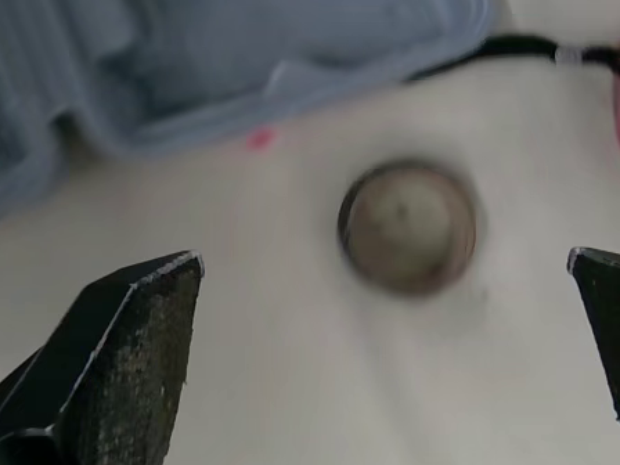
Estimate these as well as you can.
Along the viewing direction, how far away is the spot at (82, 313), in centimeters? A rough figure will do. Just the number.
7
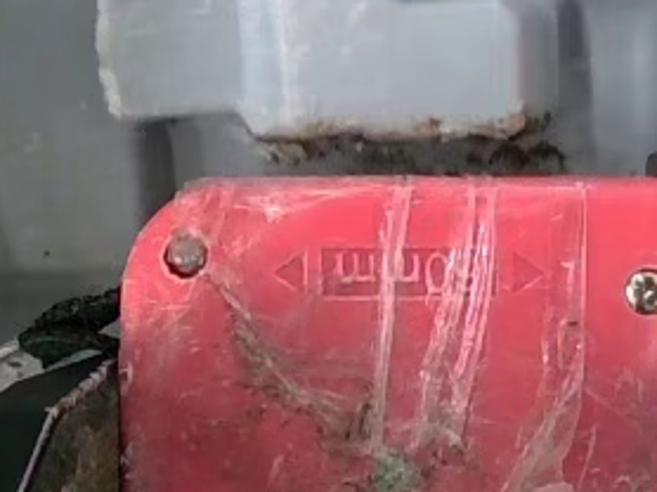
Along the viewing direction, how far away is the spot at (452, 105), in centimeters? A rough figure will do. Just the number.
10
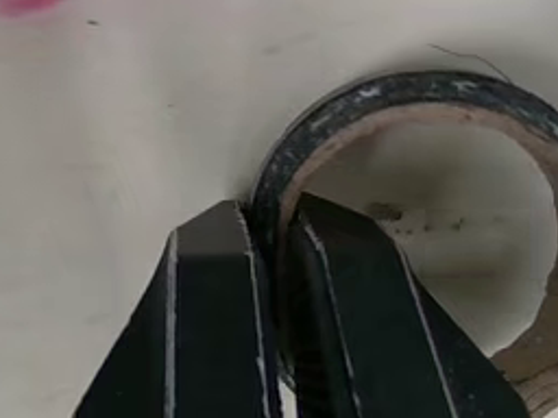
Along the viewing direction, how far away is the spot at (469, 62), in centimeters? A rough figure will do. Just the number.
10
